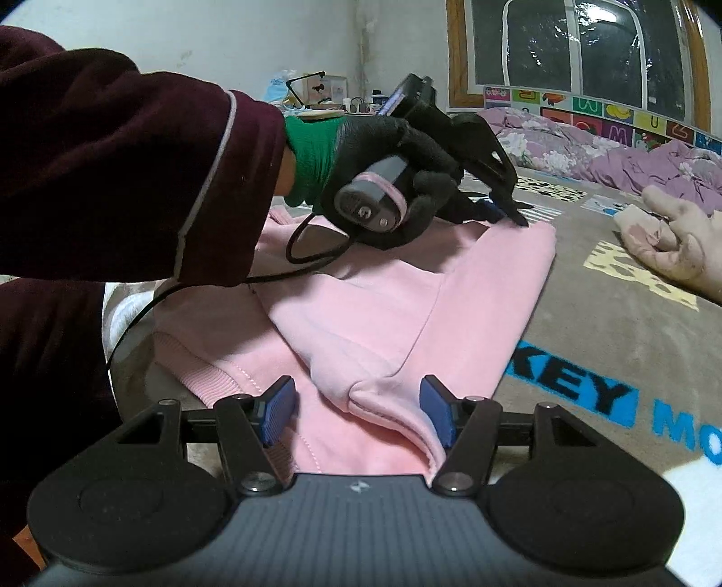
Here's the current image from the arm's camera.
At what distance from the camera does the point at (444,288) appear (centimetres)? 21.4
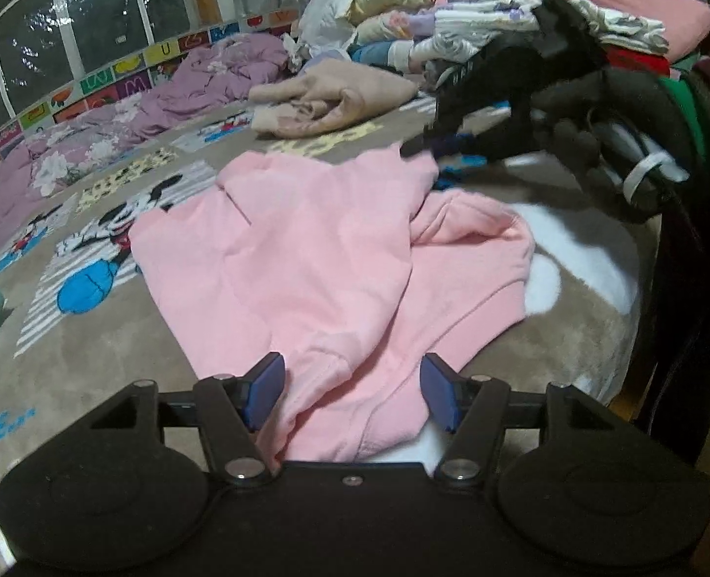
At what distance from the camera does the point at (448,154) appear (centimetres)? 28.5
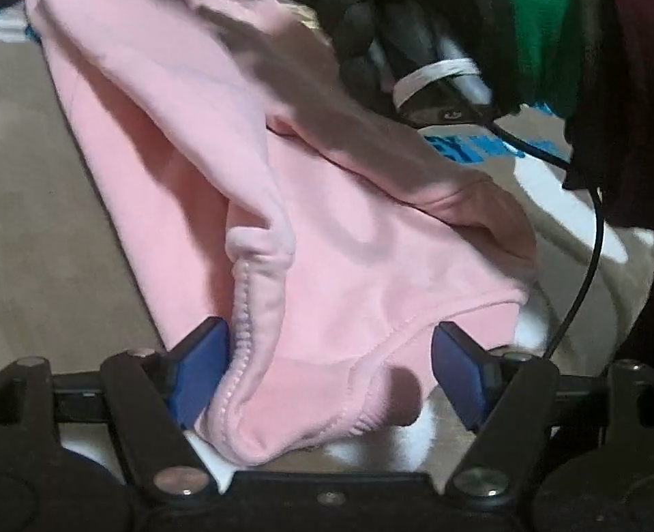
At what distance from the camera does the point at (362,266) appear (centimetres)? 21.1
